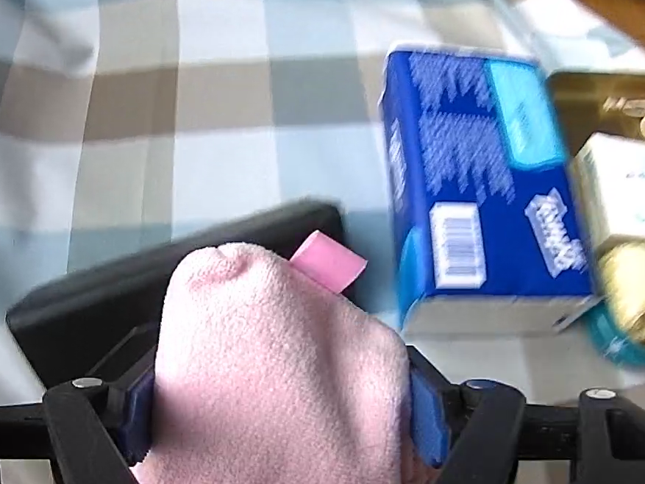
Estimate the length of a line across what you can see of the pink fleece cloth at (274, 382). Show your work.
Physical size ≈ 5.7 cm
Opposite edges: (156, 385), (408, 379)
Apparent size = √((408 − 156)² + (385 − 379)²) = 252 px
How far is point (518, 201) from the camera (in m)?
0.25
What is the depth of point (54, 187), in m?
0.32
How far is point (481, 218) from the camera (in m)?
0.25
